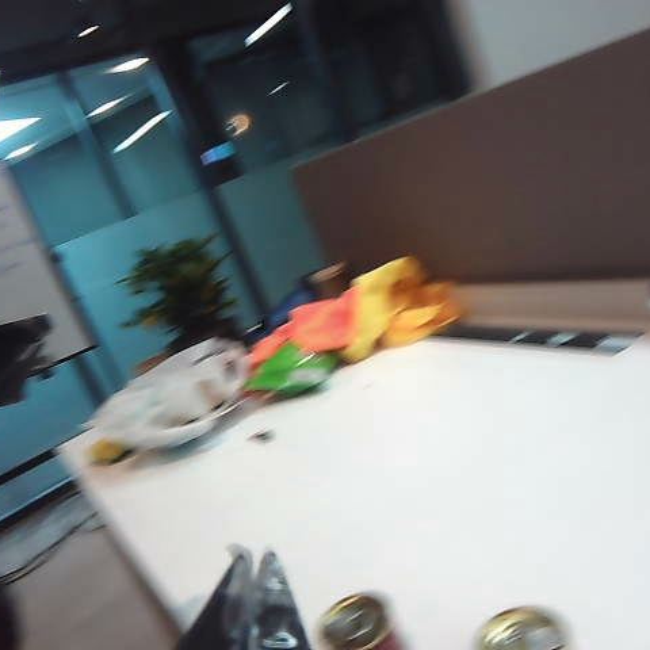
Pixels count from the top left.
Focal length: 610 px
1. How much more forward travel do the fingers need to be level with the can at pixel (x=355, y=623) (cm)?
Roughly 19.6 cm ahead of the tips.
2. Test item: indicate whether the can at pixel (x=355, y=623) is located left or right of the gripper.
right
